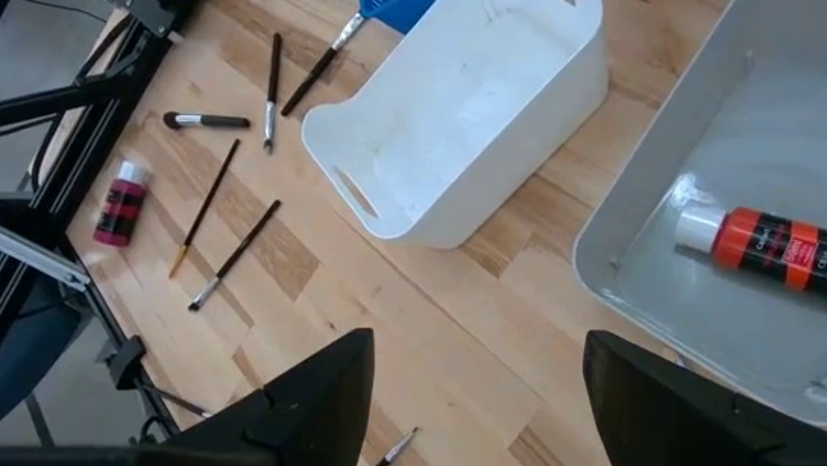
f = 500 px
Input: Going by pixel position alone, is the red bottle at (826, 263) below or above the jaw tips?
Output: above
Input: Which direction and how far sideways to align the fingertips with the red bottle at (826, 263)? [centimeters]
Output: right 18.6 centimeters
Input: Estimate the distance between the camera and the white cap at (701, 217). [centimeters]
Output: around 28.1 centimeters
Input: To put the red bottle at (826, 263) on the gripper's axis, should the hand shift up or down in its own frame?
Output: down
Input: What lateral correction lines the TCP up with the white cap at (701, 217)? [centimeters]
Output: right 14.2 centimeters
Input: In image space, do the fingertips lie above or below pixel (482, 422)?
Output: above
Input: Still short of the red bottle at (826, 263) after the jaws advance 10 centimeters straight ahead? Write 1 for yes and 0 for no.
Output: 1
